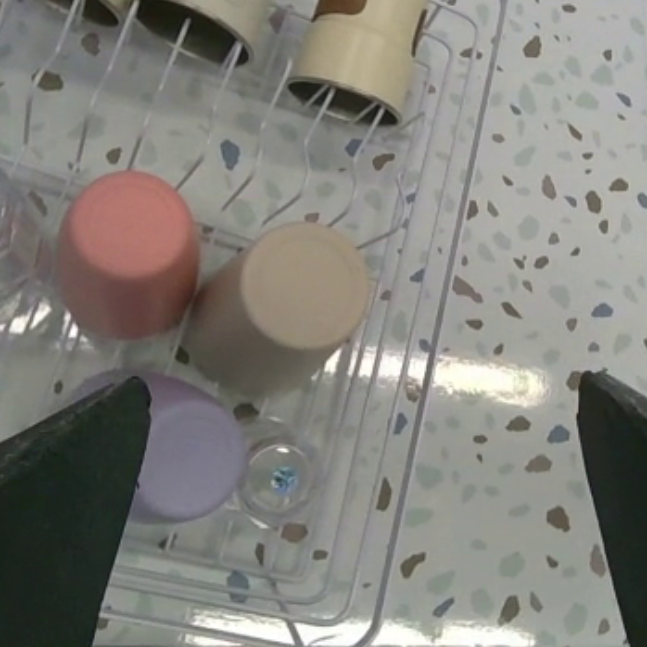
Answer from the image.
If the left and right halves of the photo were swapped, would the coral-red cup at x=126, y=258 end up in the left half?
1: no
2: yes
1
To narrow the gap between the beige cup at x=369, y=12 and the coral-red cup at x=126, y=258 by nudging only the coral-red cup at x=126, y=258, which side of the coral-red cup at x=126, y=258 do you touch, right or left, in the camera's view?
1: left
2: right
1
